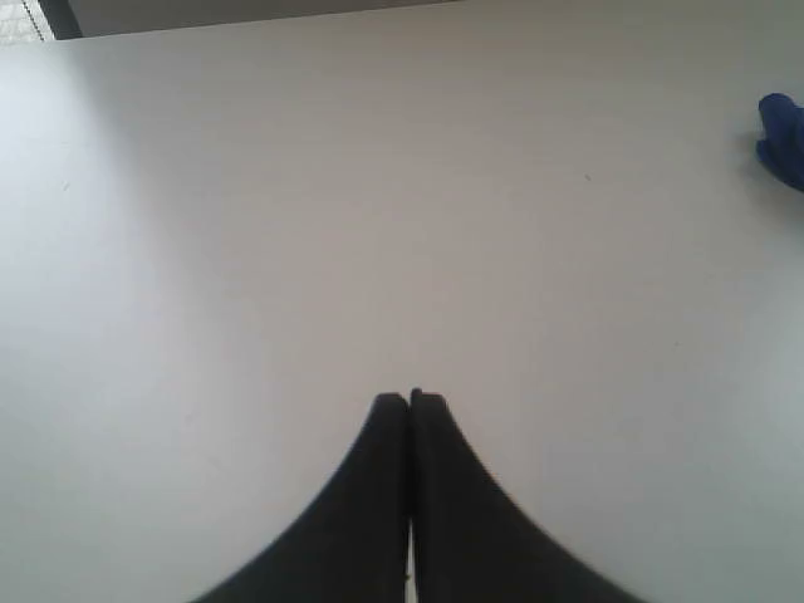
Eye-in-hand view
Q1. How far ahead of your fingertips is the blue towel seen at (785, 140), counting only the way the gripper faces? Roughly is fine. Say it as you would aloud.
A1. Twenty-eight centimetres

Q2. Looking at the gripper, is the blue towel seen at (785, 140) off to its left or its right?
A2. Right

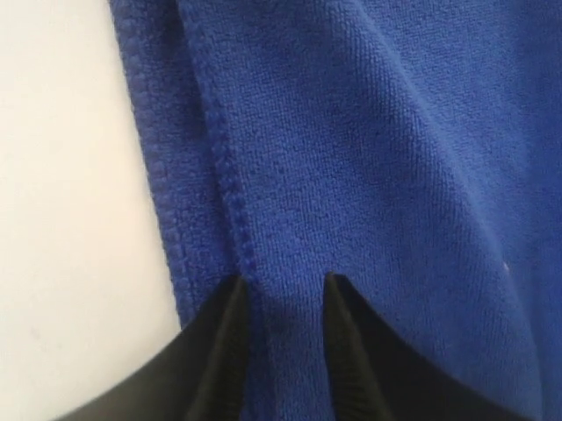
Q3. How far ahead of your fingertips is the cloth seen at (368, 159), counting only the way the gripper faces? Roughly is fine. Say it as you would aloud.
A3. Three centimetres

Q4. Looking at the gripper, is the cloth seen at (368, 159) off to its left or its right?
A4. Right

